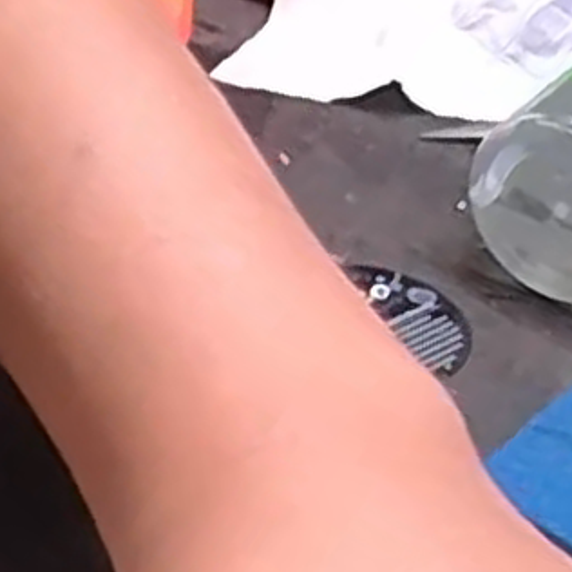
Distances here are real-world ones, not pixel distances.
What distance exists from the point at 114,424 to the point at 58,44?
0.10 metres

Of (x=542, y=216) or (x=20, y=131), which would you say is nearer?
(x=20, y=131)

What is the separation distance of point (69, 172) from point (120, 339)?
4.6cm

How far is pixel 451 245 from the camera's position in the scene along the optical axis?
0.42 metres

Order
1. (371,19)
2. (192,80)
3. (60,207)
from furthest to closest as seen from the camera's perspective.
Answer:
1. (371,19)
2. (192,80)
3. (60,207)

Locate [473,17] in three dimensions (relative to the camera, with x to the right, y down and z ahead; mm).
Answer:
(77, -109, 502)

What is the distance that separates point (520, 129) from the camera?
37.1 centimetres

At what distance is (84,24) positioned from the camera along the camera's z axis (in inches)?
10.92

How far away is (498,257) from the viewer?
1.295ft

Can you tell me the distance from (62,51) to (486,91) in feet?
0.84

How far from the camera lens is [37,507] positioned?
0.994 feet

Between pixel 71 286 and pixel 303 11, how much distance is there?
1.196ft

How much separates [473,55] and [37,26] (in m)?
0.27

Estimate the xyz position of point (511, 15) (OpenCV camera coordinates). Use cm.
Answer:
(9.0, -10.7, 48.9)

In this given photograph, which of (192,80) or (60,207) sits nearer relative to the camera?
(60,207)

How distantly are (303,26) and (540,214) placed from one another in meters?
0.21

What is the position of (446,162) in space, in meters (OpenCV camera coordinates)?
(0.061, -0.047, 0.465)

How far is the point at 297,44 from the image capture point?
557mm

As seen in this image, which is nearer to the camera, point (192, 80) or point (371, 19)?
point (192, 80)

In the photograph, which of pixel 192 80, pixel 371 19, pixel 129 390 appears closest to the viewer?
pixel 129 390

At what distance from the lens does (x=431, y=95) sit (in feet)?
1.66

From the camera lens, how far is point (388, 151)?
48.0 cm

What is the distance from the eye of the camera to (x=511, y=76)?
48.7 cm
